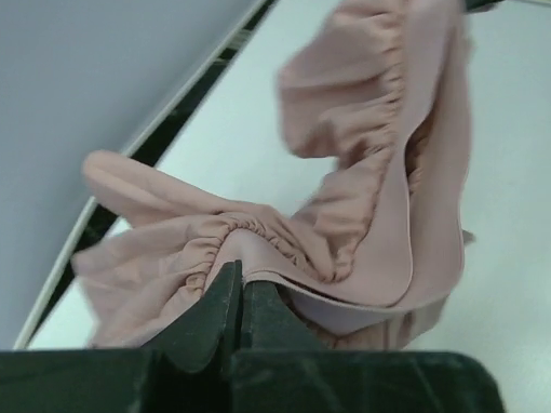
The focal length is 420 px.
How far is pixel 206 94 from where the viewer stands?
28.28 inches

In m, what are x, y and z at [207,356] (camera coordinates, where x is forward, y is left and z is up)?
(0.070, 0.011, -0.025)

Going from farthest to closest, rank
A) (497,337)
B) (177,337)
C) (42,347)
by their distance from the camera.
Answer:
(42,347) → (497,337) → (177,337)

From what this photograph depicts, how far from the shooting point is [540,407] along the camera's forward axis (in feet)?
1.37

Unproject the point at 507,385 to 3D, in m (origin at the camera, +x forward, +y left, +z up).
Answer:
(0.433, -0.240, -0.185)

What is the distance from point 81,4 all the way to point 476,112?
515 millimetres

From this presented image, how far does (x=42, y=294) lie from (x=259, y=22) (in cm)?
57.3

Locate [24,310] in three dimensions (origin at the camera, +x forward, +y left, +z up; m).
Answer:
(0.605, 0.373, -0.154)

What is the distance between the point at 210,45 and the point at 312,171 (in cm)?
31.1

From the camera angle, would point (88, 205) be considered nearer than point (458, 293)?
No

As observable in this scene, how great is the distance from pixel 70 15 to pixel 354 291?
1.596 ft

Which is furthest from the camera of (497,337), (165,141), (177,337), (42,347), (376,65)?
(165,141)

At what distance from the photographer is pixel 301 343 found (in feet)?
0.26

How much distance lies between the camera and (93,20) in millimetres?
515

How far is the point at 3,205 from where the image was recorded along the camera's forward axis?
0.51 metres

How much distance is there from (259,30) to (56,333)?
0.58 metres

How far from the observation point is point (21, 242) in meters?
0.56

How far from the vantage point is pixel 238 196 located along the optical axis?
1.983ft

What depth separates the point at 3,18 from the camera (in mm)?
422

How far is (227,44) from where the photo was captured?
759 mm

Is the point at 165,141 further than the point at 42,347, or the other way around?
the point at 165,141

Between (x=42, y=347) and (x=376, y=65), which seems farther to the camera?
(x=42, y=347)

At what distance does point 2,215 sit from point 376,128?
499 millimetres
